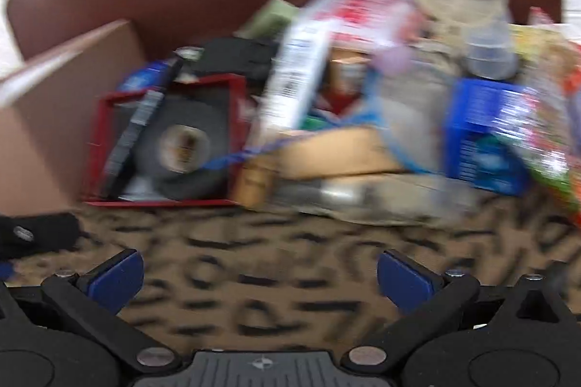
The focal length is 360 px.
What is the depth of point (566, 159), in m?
0.14
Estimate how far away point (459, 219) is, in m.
0.19
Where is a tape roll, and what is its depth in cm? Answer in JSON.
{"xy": [186, 134], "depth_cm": 27.7}
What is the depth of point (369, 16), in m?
0.26
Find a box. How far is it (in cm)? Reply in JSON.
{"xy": [479, 158], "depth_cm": 19.0}
